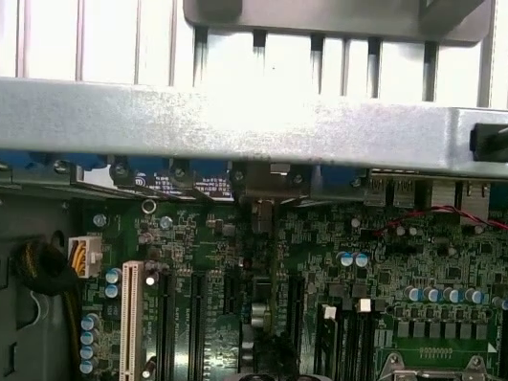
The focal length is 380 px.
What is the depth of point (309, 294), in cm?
24.2
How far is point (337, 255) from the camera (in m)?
0.241
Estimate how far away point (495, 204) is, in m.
0.240
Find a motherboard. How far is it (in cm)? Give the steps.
Location: (354, 294)
Edge pixels: (83, 302), (506, 316)
Size in the image = √((506 − 83)² + (316 − 302)²) = 423 px
Real size ≈ 27.5 cm
Distance from the camera = focal length × real size / size in the image = 380 × 27.5 / 423 = 24.7 cm
